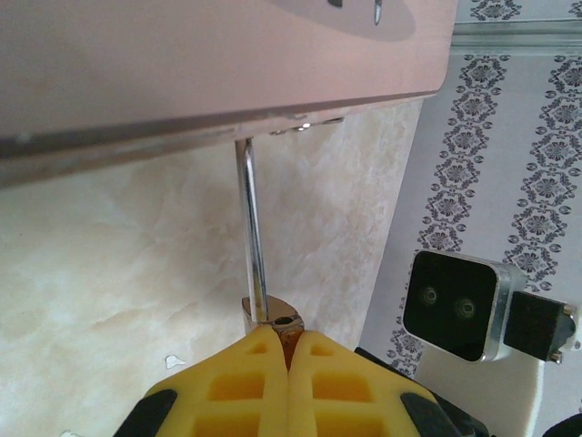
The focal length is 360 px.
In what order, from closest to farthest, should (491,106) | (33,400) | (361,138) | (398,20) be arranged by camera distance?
(398,20), (33,400), (361,138), (491,106)

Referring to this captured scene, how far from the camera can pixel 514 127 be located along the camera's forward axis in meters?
0.583

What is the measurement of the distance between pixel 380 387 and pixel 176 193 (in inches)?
4.66

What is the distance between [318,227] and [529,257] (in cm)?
42.8

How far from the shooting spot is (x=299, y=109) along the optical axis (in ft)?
0.222

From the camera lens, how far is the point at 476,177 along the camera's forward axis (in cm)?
59.7

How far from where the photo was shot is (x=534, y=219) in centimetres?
55.2

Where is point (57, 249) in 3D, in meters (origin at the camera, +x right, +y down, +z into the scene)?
(-0.074, 0.009, 0.115)

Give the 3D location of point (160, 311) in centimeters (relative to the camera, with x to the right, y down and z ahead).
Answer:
(-5.7, 4.1, 16.3)

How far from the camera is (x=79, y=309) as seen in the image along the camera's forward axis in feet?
0.415

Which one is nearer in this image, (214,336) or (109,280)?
(109,280)

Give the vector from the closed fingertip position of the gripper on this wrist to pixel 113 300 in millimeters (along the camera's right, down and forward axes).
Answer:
(-68, -3, 45)

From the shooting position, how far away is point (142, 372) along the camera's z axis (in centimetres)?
16.1

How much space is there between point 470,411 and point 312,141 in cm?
18.5

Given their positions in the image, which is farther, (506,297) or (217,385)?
(506,297)

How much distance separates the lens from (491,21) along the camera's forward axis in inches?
23.09

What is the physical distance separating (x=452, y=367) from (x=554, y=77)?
0.614 m

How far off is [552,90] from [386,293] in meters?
0.423

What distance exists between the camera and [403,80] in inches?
4.26

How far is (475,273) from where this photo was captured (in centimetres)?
14.7

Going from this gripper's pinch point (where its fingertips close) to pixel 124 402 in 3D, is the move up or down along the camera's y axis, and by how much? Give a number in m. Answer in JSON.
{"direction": "down", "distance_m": 0.045}

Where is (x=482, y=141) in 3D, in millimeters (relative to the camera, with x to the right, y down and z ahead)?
(334, -135, 601)

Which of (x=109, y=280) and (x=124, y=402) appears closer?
(x=109, y=280)

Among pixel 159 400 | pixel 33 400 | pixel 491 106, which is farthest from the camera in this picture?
pixel 491 106

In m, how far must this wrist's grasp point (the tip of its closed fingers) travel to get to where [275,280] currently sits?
0.165

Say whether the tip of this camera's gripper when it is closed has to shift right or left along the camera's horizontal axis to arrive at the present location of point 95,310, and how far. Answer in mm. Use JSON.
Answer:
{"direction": "left", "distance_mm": 72}
